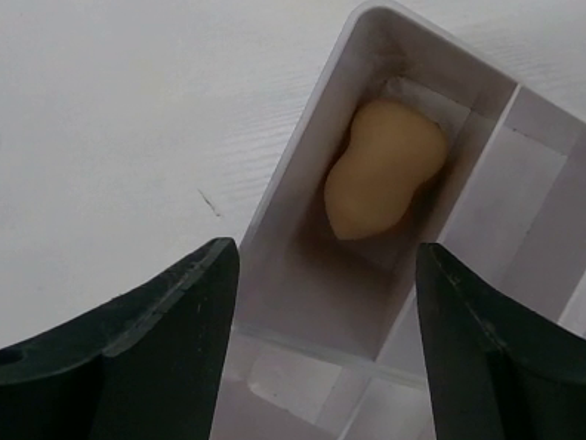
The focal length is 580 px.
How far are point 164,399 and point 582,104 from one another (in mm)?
235

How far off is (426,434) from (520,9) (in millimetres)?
214

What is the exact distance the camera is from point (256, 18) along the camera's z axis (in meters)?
0.28

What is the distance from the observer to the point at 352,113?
0.714 ft

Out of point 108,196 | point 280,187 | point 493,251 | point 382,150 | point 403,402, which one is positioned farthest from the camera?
point 108,196

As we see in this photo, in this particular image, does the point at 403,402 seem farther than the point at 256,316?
Yes

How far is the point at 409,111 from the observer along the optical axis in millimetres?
210

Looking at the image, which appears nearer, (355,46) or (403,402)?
(355,46)

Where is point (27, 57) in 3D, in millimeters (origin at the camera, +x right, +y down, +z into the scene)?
(-139, -86, 313)

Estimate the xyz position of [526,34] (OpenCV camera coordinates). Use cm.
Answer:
(10.8, -8.6, 25.6)

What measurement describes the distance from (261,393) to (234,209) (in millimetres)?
97

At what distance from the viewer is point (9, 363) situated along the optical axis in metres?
0.07

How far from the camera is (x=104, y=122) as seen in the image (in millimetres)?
309

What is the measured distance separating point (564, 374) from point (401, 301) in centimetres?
11.5

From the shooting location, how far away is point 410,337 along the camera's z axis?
0.18 meters

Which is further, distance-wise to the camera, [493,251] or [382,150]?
[493,251]

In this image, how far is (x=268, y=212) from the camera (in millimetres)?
155

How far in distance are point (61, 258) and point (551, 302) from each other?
0.826 ft

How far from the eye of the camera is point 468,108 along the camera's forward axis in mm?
262

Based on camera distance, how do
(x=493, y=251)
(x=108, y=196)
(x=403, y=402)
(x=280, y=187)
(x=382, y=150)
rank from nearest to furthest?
1. (x=280, y=187)
2. (x=382, y=150)
3. (x=493, y=251)
4. (x=403, y=402)
5. (x=108, y=196)

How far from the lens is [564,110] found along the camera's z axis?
0.532ft

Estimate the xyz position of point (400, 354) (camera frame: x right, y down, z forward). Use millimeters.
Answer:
(33, 41, 179)

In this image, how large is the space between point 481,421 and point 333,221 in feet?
0.47
